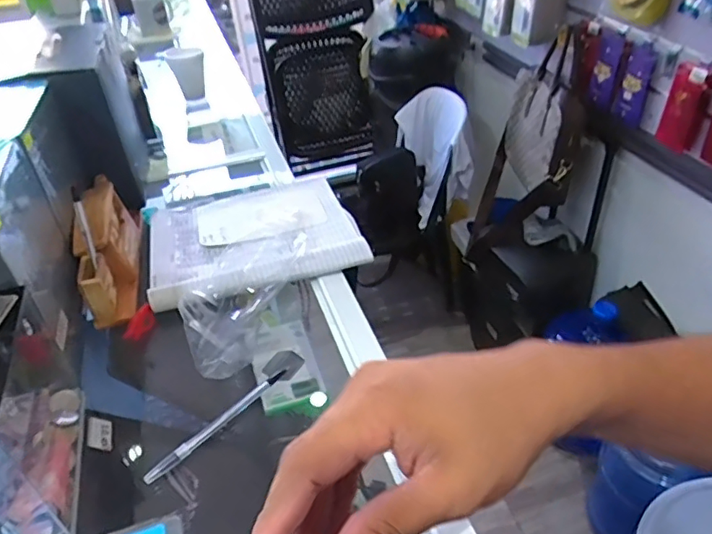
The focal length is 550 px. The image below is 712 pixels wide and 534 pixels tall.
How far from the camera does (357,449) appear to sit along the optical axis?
0.227m

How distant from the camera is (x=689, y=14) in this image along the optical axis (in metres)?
1.023

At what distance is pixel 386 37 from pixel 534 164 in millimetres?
651

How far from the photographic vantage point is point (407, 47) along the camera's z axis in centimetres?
175.2

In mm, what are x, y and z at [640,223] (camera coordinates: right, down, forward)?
(694, -106, 1349)

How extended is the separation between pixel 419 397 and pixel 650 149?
1.283m

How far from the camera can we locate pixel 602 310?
55.09 inches

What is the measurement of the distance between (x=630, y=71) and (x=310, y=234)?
909 mm

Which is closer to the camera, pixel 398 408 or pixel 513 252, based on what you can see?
pixel 398 408

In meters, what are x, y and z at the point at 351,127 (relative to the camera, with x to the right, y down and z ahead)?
(-0.019, -0.569, 2.253)

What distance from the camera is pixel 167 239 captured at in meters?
0.697

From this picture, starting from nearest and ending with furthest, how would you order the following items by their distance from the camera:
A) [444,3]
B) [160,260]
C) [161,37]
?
1. [160,260]
2. [161,37]
3. [444,3]

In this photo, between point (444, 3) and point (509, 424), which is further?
point (444, 3)

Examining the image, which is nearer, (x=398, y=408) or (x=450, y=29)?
(x=398, y=408)

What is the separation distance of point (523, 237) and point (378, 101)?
0.691 meters

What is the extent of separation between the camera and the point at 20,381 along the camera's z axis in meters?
0.491

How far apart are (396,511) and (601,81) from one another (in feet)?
4.299

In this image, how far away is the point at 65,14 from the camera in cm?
85.2

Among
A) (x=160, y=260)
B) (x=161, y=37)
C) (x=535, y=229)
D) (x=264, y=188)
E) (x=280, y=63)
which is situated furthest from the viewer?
(x=280, y=63)

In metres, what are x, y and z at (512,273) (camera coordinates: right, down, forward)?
(0.426, 0.017, 1.510)

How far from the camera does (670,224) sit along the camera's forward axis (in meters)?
1.236

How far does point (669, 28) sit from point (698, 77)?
0.402ft

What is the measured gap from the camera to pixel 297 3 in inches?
76.31
